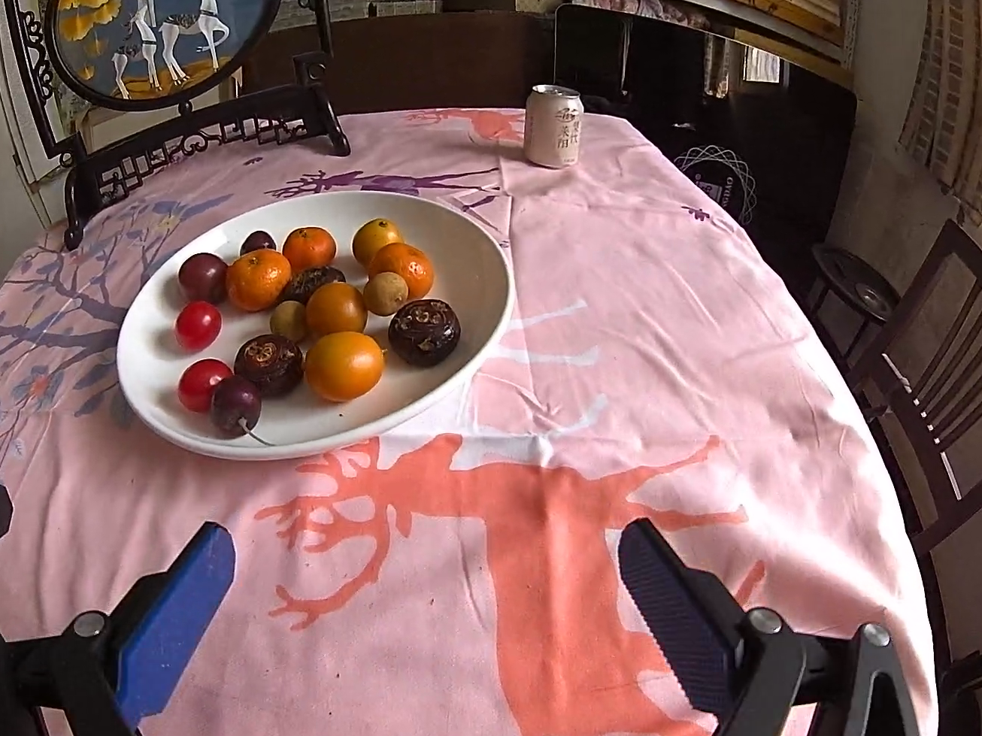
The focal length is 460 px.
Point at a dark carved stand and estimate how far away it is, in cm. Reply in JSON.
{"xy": [283, 114], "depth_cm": 51.2}
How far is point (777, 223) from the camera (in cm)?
110.3
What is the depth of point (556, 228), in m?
0.361
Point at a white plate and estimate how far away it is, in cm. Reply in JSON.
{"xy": [300, 422], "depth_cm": 23.6}
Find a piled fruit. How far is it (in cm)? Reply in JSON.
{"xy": [308, 294], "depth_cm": 27.5}
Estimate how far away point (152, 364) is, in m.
0.252
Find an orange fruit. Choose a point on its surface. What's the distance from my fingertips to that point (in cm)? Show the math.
Where the fingertips would meet: pixel (434, 521), depth: about 12.9 cm
Orange fruit: pixel (342, 365), depth: about 23.0 cm
Forward = object depth - fingertip depth = 23.0 - 12.9 = 10.1 cm
Right of the fingertips: about -4.5 cm
Down from the fingertips: about -5.1 cm
Total distance = sqrt(forward^2 + right^2 + down^2) = sqrt(10.1^2 + (-4.5)^2 + (-5.1)^2) = 12.2 cm
